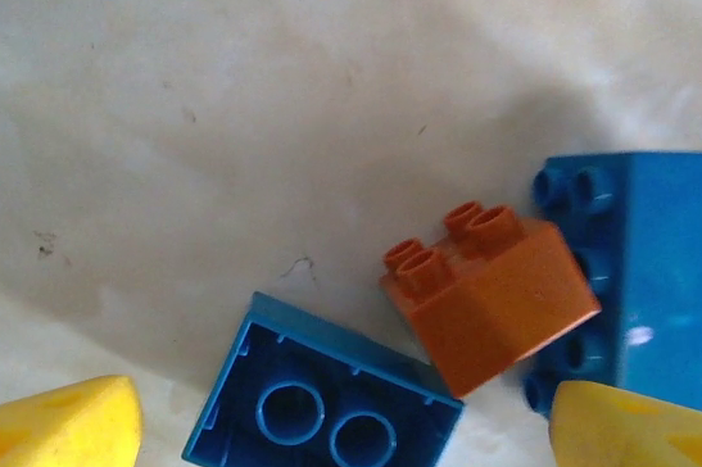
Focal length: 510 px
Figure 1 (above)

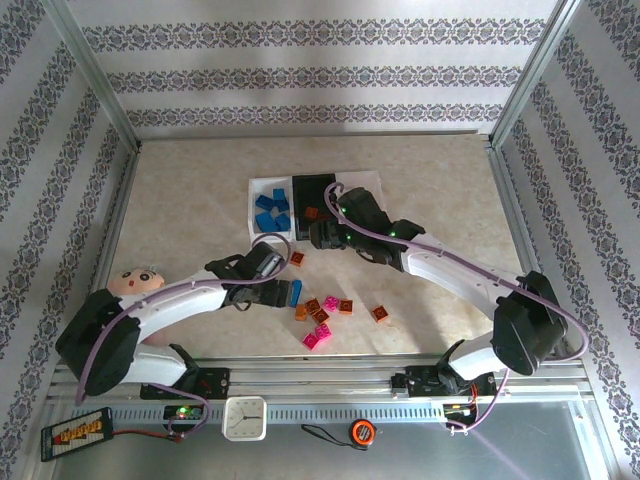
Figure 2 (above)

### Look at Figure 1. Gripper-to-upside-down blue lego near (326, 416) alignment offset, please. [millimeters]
Left: 4 millimetres and down: 11 millimetres.

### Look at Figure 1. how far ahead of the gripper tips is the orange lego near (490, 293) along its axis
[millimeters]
7 millimetres.

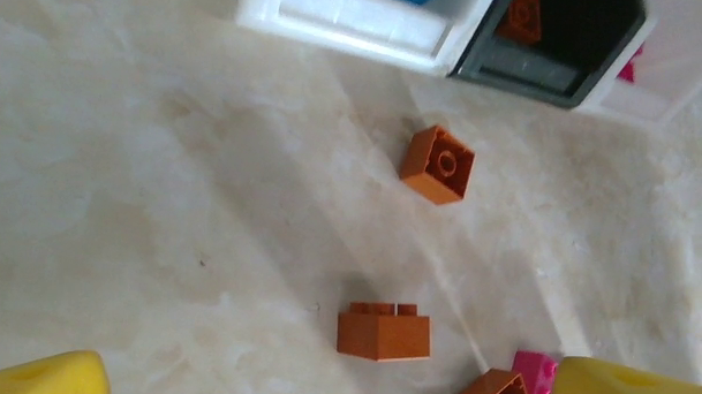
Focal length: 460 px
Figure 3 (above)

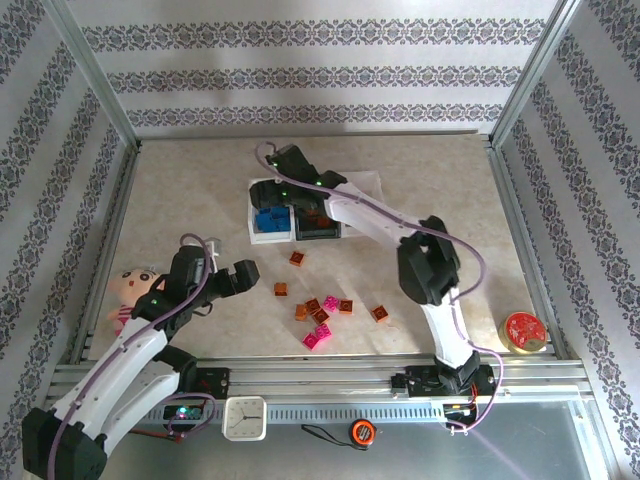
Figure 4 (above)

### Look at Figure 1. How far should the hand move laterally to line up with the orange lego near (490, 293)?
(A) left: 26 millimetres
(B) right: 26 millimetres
B

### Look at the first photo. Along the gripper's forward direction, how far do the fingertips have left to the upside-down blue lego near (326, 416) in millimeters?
8 millimetres.

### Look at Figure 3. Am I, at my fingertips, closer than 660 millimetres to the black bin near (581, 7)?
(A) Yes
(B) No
A

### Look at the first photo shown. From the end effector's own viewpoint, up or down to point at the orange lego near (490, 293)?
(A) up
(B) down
A

